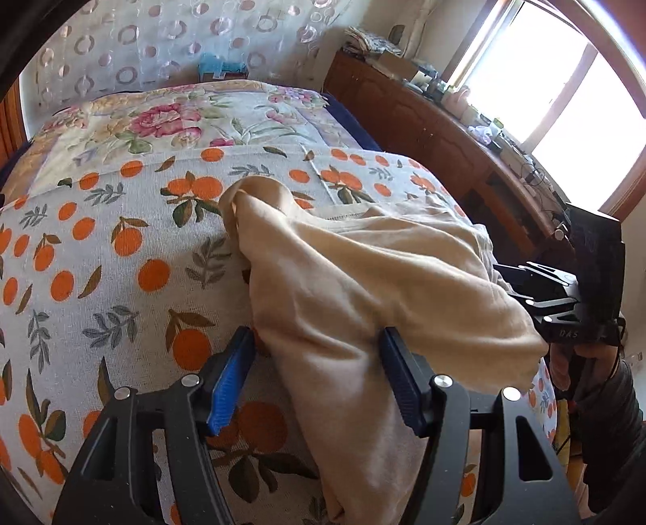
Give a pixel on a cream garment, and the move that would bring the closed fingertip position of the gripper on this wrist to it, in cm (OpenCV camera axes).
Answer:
[363, 291], offset (2.3, -2.5, -1.3)

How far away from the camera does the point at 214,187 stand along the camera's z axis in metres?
0.164

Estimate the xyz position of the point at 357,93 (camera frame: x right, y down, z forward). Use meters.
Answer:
(0.283, -1.242, 1.398)

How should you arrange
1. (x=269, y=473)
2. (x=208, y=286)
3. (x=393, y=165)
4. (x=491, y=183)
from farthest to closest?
(x=491, y=183) → (x=393, y=165) → (x=208, y=286) → (x=269, y=473)

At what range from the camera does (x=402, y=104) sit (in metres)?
1.183

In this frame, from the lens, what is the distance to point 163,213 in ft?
0.454

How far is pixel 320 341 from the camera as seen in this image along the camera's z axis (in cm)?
10.3

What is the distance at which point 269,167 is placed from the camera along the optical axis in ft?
0.646

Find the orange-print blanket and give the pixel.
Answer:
(101, 263)

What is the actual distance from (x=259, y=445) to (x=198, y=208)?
14.6 cm

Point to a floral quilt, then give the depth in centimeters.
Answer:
(162, 121), 59.6 centimeters

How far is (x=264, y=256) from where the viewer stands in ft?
0.366

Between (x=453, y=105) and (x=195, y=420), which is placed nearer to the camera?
(x=195, y=420)

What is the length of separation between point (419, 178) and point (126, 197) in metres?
0.320

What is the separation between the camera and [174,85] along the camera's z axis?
1.116 metres

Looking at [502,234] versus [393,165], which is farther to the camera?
[502,234]

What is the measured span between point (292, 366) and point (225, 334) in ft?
0.136

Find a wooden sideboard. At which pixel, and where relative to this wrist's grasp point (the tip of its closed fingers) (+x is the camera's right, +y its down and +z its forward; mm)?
(424,133), offset (603, -804, 1019)

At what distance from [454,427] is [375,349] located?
0.061 metres

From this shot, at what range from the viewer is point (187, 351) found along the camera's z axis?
0.106 metres

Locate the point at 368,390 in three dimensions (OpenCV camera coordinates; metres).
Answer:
(0.023, 0.052, 0.099)
